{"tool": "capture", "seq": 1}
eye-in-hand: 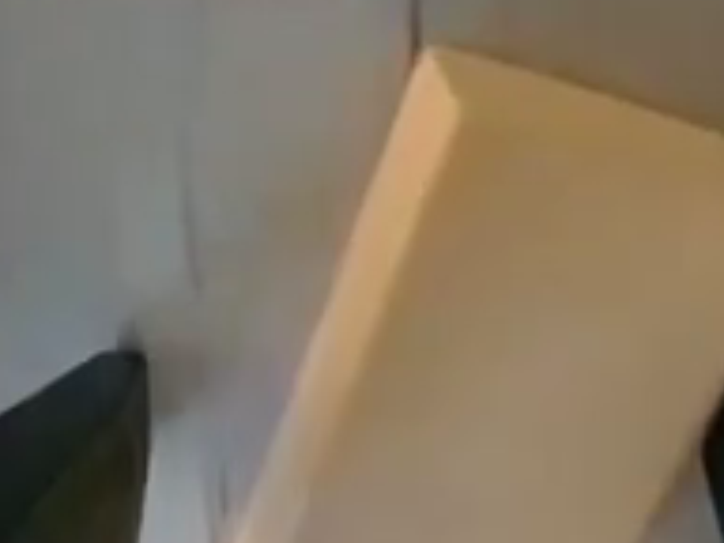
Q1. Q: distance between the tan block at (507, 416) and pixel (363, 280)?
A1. 1.6 centimetres

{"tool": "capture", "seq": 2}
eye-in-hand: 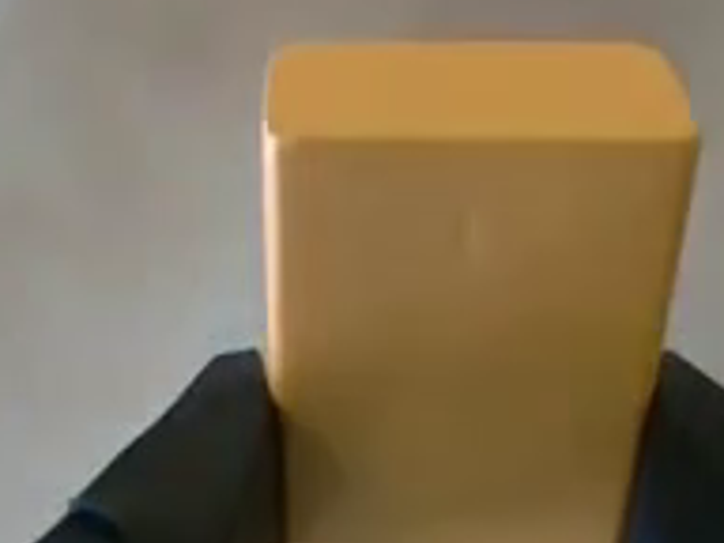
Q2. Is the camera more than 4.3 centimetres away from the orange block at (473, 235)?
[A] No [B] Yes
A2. B

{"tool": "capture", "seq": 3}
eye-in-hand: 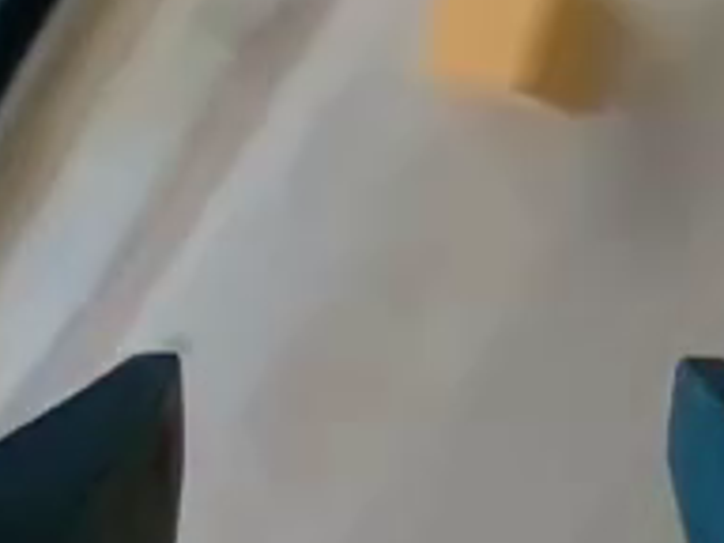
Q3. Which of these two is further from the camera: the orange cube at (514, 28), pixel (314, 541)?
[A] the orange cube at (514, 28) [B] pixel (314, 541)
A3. B

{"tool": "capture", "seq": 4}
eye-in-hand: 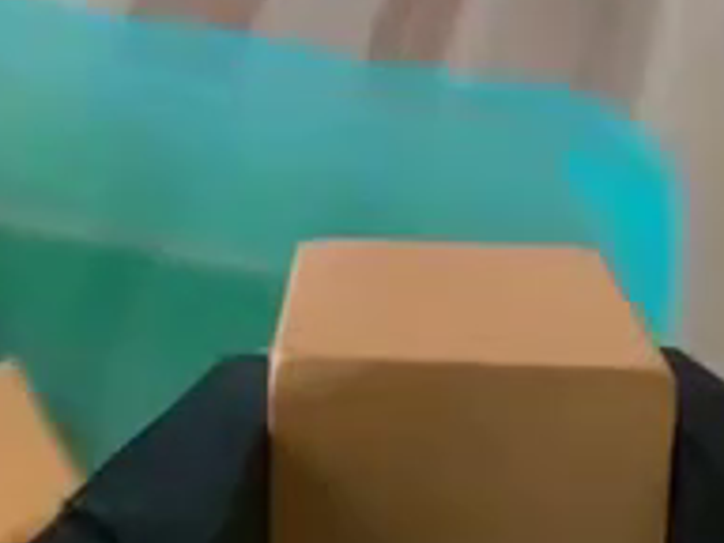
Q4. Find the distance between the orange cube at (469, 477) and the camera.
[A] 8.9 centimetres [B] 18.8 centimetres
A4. A

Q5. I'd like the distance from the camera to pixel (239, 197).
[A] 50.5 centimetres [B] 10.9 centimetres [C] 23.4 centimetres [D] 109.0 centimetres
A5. C

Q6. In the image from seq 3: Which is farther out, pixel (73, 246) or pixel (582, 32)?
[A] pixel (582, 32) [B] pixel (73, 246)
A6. B

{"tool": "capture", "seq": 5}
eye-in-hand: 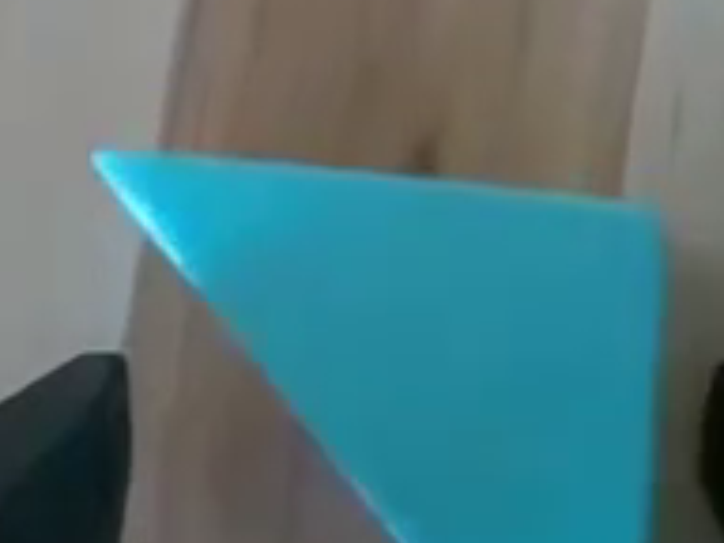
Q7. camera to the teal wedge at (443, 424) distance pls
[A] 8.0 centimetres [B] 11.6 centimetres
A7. A

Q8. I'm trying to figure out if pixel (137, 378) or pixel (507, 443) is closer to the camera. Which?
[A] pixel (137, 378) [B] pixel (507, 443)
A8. B

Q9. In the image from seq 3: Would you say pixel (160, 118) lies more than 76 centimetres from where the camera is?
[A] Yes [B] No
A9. B

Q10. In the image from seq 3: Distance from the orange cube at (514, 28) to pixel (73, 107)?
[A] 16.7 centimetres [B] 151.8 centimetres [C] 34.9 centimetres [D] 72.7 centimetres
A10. A

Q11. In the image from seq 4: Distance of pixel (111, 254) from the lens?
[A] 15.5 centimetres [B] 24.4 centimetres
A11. B

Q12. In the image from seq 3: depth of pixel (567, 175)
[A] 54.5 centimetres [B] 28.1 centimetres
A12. B

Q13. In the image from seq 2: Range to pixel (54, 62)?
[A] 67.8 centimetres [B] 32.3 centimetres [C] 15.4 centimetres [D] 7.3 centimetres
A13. C

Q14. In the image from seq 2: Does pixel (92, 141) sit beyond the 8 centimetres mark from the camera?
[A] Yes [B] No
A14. A

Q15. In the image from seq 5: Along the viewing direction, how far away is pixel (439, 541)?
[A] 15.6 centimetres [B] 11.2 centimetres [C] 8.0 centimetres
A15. C

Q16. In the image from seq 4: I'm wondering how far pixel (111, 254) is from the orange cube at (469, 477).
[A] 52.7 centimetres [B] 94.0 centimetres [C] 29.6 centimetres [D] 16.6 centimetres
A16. D

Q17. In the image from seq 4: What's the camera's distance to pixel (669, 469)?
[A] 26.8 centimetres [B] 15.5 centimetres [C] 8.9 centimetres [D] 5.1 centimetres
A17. C

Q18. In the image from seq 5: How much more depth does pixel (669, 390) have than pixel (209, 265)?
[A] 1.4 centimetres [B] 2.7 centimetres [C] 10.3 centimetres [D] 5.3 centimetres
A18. B

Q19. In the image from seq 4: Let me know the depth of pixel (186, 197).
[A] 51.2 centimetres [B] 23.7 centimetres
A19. B

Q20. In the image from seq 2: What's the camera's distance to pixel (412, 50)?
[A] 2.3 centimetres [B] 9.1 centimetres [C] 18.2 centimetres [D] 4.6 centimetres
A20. B

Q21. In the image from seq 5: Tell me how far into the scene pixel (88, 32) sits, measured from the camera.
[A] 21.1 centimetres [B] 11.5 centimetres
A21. B

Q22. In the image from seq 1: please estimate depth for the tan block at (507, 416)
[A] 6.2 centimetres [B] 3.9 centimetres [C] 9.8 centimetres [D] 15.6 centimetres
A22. C

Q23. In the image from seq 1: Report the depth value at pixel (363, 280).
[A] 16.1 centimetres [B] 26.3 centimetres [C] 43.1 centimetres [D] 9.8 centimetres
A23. D

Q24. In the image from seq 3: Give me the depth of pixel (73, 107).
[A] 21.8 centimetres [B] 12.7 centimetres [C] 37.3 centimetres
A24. C

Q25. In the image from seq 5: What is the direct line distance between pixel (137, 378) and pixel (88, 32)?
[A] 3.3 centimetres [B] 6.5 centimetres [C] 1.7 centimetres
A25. A

